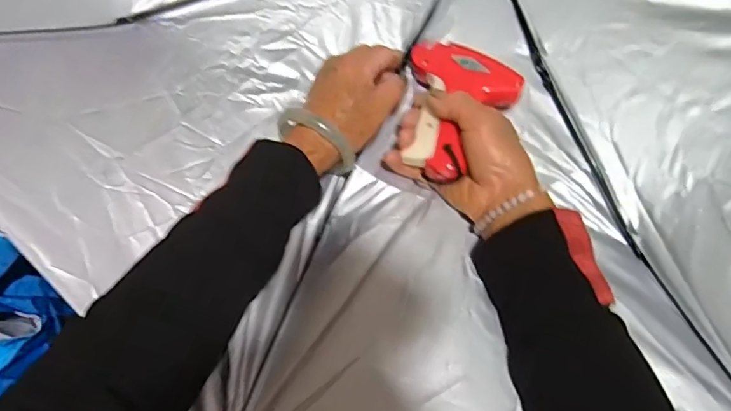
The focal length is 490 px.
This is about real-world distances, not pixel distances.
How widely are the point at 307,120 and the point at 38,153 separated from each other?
189 mm

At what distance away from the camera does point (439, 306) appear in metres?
0.365

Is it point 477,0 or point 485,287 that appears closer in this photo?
point 485,287

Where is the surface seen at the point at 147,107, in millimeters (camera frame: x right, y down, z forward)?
(-175, -79, 395)

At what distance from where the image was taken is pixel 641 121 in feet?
1.335

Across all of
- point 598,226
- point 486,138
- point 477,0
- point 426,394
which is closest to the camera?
point 426,394

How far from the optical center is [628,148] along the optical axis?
15.99 inches

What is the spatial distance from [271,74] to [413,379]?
0.277 m

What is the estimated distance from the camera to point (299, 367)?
13.47 inches

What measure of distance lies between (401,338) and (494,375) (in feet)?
0.230

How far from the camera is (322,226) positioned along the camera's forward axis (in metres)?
0.410

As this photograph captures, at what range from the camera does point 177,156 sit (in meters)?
0.386

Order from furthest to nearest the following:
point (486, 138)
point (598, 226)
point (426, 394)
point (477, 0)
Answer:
point (477, 0) > point (598, 226) > point (486, 138) > point (426, 394)

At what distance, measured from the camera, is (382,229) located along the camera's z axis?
15.72 inches

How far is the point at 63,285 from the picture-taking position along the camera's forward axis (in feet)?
1.049

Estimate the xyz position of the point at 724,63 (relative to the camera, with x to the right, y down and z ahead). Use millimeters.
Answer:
(291, -115, 398)

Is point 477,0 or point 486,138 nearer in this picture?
point 486,138

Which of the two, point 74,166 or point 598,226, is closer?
point 74,166

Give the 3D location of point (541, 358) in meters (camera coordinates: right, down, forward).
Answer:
(0.120, 0.105, 0.336)

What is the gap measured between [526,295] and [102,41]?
39.1cm

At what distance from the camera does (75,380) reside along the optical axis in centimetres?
26.3

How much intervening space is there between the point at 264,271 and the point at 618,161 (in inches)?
11.84

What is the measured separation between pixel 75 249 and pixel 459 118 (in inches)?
11.40
